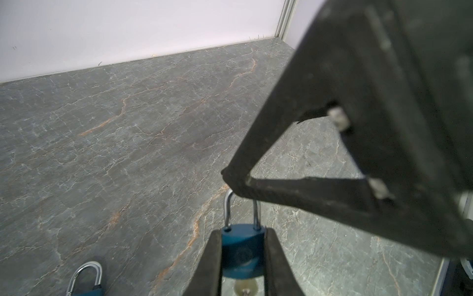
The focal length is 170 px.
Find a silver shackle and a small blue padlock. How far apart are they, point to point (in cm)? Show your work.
Silver shackle: at (257, 223), depth ~ 9.3 cm
Small blue padlock: at (242, 236), depth ~ 8.6 cm
Difference across the image ~ 0.9 cm
Depth difference = 9.3 - 8.6 = 0.7 cm
Total distance = sqrt(difference across the image**2 + depth difference**2) = sqrt(0.9**2 + 0.7**2) = 1.1 cm
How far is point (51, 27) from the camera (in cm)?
34.5
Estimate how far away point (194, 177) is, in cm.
28.9
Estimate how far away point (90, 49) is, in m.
0.40
